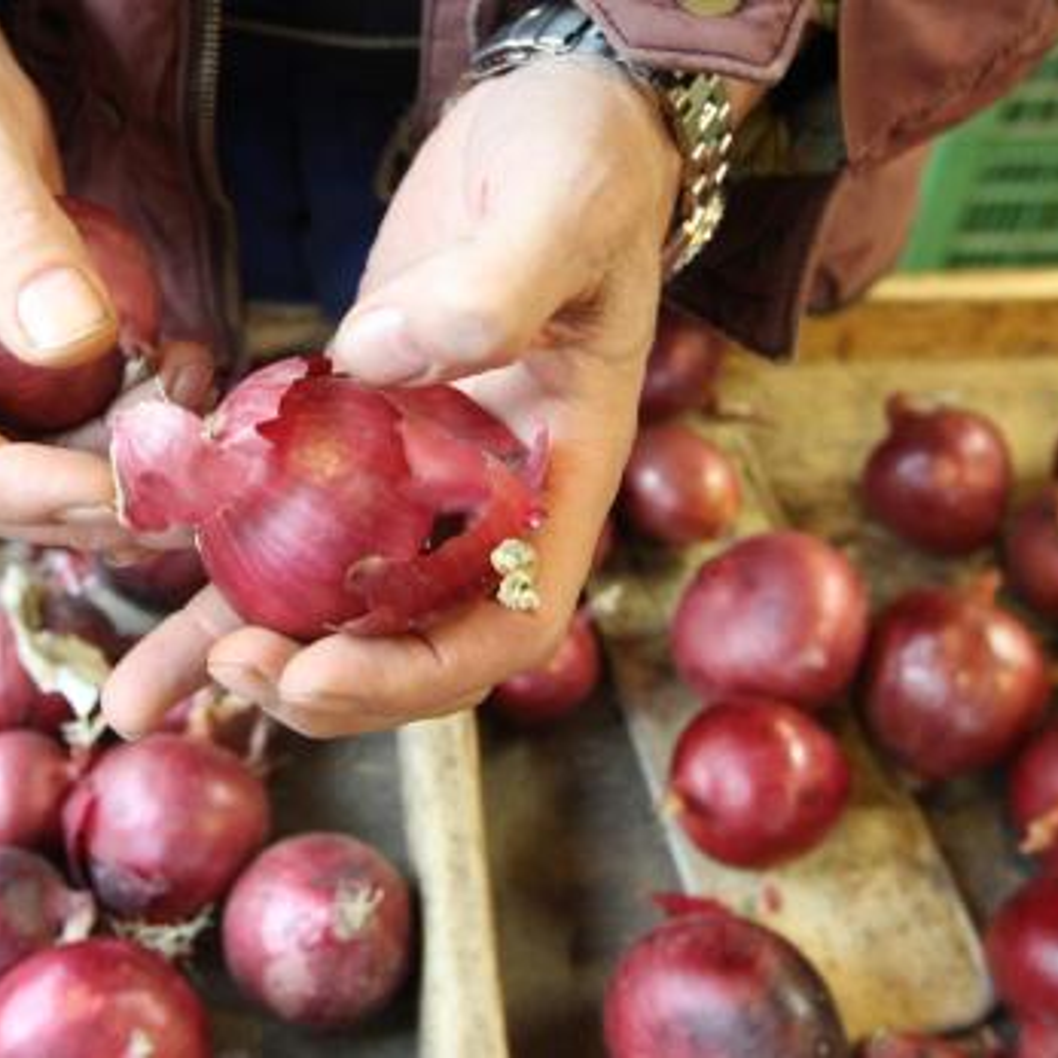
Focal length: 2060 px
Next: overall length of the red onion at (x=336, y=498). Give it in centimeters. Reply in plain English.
I make the red onion at (x=336, y=498) about 9 cm.
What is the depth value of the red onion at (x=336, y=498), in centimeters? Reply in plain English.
It's about 42 cm away.
